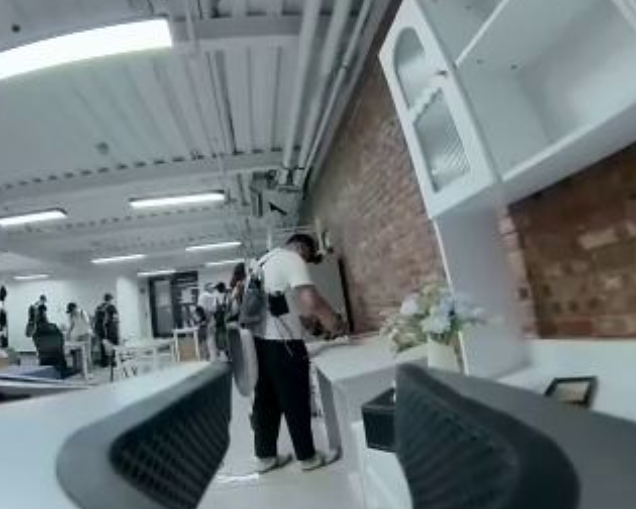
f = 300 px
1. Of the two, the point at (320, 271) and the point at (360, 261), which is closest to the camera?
point at (360, 261)
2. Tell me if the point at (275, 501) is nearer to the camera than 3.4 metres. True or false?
True
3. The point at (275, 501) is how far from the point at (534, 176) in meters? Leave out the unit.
1.82
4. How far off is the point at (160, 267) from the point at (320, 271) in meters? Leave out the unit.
2.40
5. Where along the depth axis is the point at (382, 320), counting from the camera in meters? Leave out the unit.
2.18
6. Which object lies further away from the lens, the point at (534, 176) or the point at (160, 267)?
point at (160, 267)
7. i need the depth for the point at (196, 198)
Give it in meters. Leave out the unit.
3.44
